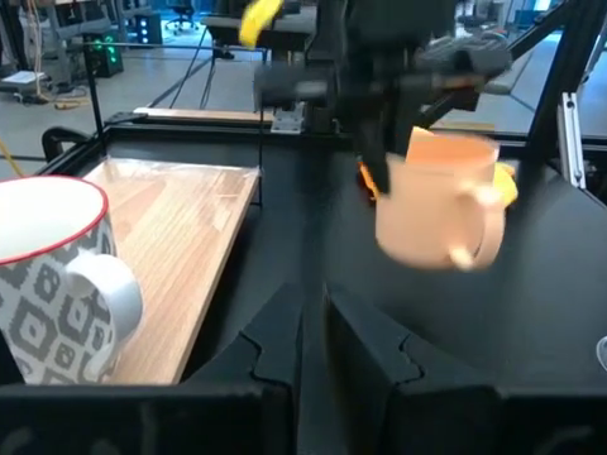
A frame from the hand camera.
Quick one: depth of the surface at (410, 305)?
Options: 71 centimeters | 36 centimeters
36 centimeters
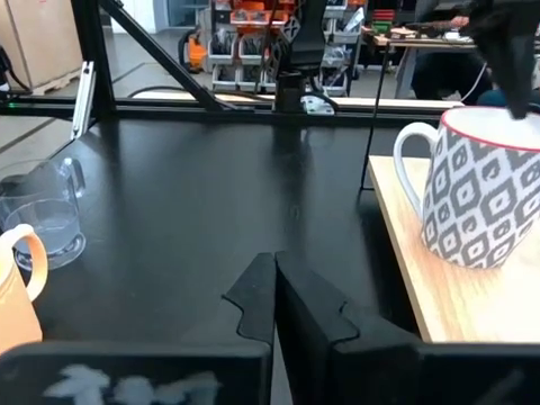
Quick one: depth of the surface at (268, 273)?
Options: 4 centimeters | 9 centimeters | 2 centimeters
9 centimeters
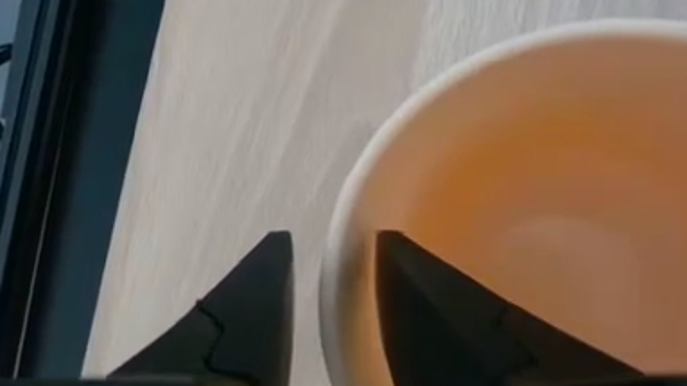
Quick one: depth of the surface at (79, 313)?
Options: 50 centimeters | 24 centimeters | 6 centimeters | 12 centimeters
24 centimeters
